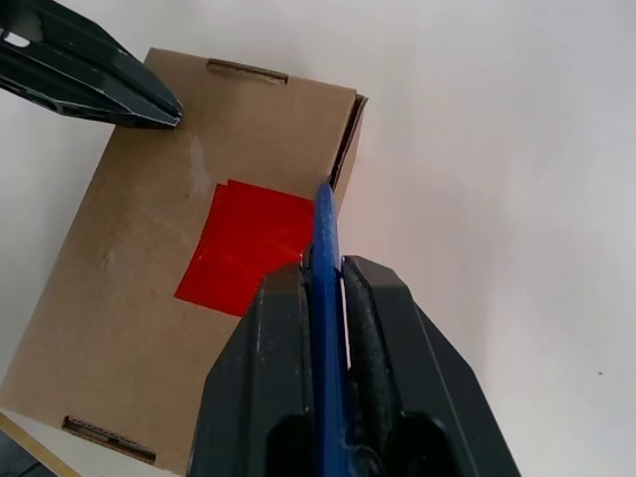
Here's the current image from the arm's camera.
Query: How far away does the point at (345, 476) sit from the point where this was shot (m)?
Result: 0.060m
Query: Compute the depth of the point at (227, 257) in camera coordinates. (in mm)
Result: 133mm
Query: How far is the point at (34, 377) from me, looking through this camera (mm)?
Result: 122mm
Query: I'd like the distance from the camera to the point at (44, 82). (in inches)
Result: 5.4in
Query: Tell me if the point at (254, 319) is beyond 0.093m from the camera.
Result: No
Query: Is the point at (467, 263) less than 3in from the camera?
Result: No
